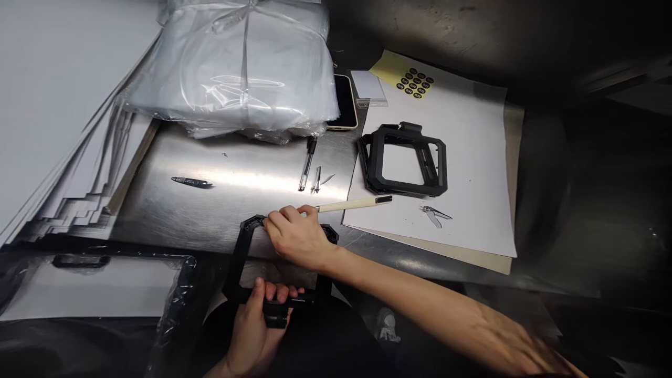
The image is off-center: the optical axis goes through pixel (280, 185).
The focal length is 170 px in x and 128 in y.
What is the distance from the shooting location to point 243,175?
25.9 centimetres

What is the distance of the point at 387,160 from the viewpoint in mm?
435

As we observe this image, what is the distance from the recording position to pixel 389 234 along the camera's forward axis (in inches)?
10.63

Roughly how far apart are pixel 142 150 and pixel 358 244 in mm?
365

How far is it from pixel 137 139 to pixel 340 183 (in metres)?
0.307

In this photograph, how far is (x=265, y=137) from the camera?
0.250 m

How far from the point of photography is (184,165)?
249 mm

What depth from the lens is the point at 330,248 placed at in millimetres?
205

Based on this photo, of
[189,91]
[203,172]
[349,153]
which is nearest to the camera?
[189,91]

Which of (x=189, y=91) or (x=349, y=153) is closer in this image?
(x=189, y=91)

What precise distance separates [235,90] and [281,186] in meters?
0.175

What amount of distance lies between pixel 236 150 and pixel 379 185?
23.9cm

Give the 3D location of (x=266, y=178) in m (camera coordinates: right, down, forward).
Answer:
(-0.022, -0.014, 0.264)

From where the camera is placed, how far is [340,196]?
0.893 ft

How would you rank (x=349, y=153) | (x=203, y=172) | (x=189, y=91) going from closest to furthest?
(x=189, y=91) → (x=203, y=172) → (x=349, y=153)

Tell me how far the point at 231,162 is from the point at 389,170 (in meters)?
0.371

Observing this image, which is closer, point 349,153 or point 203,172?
point 203,172

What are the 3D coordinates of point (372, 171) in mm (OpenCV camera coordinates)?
(142, -29, 258)

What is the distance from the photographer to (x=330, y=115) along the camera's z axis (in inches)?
9.38

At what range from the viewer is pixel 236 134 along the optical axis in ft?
0.894

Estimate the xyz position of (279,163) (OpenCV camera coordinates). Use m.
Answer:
(-0.003, -0.049, 0.273)

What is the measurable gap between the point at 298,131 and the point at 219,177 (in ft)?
0.491

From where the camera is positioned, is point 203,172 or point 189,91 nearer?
point 189,91
